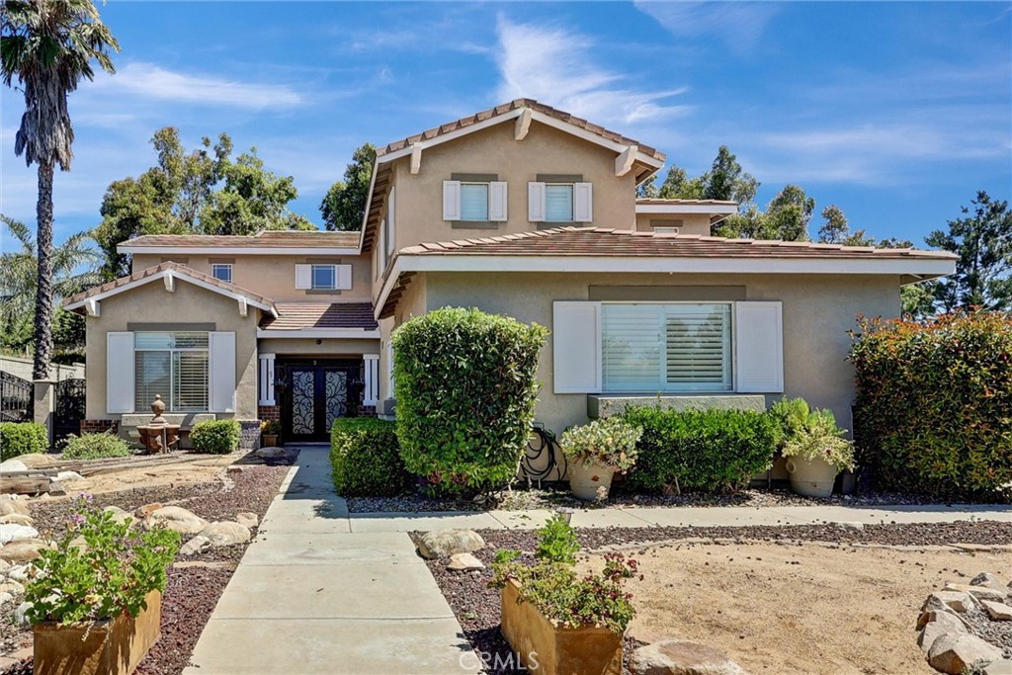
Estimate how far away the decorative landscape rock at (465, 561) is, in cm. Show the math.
Opposite edges: (446, 565), (484, 565)
Actual size ~ 33.2 cm
Size in pixels = 484 - 446 = 38 px
Focal length ~ 800 px
Distance = focal length * actual size / size in pixels = 800 * 33.2 / 38 = 698.9 cm
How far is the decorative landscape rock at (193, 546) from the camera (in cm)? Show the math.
Opposite edges: (179, 552), (210, 540)
Actual size ~ 32.2 cm
Size in pixels = sqrt((210 - 179)**2 + (552 - 540)**2) = 33 px
Distance = focal length * actual size / size in pixels = 800 * 32.2 / 33 = 780.6 cm
